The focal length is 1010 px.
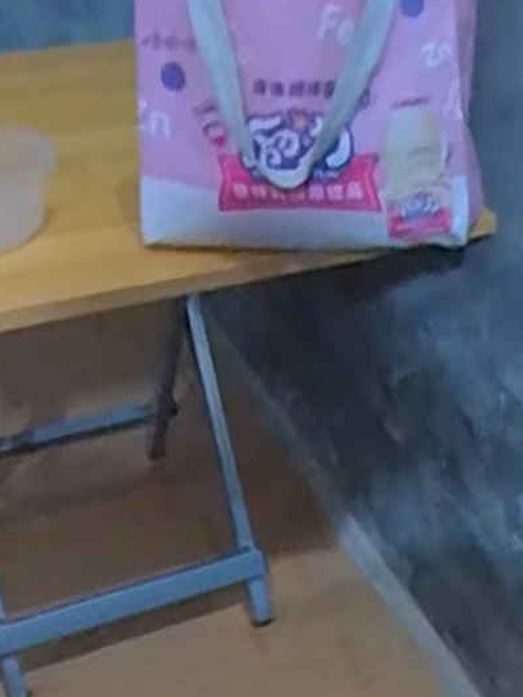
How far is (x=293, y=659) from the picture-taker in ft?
3.492

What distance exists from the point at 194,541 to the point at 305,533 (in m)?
0.157

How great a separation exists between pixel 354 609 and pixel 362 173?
1.922ft

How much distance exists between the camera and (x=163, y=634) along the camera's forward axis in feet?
3.558

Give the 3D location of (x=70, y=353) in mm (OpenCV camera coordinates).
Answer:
(-224, 7, 1215)

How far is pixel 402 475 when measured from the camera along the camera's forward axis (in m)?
1.105

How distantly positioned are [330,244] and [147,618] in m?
0.536

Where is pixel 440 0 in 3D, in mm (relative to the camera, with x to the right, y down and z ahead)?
(121, -233, 697)

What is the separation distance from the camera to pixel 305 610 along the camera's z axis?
1.121m

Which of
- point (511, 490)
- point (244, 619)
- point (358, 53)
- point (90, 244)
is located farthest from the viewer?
point (244, 619)

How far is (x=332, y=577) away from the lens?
1150mm

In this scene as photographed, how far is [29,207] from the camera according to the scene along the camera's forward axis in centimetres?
82.2

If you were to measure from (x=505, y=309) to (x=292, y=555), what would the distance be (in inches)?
18.98

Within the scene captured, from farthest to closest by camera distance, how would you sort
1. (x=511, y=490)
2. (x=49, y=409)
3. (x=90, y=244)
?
(x=49, y=409) → (x=511, y=490) → (x=90, y=244)

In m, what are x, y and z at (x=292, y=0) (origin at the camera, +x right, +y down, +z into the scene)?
(0.021, -0.219, 0.662)

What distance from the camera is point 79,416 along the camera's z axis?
1.279 meters

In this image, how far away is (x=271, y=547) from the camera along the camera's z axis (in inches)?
46.59

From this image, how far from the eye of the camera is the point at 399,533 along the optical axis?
110.9 centimetres

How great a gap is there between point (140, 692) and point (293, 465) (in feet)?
1.180

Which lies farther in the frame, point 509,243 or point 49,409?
point 49,409

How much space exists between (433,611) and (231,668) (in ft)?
0.748

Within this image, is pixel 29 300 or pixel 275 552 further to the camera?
pixel 275 552

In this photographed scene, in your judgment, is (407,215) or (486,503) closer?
(407,215)
